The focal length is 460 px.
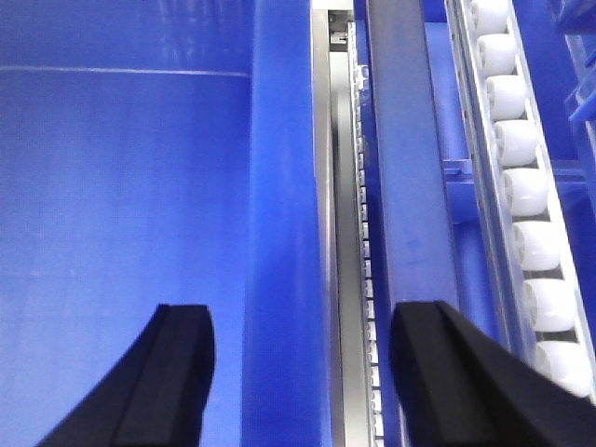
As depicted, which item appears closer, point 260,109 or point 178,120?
point 260,109

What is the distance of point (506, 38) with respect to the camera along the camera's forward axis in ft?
1.081

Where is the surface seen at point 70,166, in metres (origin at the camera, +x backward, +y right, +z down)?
(-0.283, -0.138, -0.025)

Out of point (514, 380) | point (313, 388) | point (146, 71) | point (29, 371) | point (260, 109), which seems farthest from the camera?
point (146, 71)

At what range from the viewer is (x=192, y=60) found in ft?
0.972

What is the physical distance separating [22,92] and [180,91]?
0.099 m

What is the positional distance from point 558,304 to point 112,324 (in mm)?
246

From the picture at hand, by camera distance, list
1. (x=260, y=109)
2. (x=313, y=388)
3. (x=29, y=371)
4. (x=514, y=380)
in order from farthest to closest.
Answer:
(x=29, y=371)
(x=260, y=109)
(x=313, y=388)
(x=514, y=380)

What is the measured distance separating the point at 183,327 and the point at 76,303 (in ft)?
0.602

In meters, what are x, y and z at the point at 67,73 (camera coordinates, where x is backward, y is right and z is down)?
(-0.303, -0.150, -0.087)

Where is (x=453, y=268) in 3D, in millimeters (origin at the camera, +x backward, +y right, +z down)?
(-239, 80, 32)

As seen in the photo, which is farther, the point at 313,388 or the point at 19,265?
the point at 19,265

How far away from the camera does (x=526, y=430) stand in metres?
0.066

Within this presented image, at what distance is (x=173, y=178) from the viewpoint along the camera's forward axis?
280 millimetres

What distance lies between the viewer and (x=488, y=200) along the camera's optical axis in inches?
11.83

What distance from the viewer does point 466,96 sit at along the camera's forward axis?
33.8 centimetres

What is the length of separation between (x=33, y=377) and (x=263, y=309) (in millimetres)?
161

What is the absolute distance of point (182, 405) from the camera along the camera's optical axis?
8.0cm

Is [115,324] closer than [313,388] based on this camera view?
No

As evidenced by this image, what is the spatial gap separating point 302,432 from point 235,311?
0.441 ft

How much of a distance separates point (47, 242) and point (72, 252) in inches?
0.71

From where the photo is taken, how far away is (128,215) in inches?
10.42

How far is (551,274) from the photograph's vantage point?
0.889 feet
